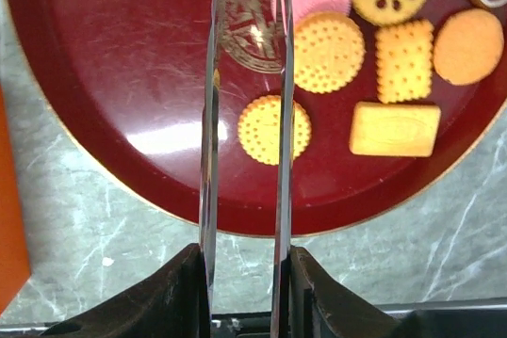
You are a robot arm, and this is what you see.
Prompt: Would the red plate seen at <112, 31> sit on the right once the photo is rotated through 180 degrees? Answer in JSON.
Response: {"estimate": "yes"}

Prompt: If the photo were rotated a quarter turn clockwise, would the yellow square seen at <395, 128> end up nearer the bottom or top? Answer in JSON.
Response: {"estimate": "bottom"}

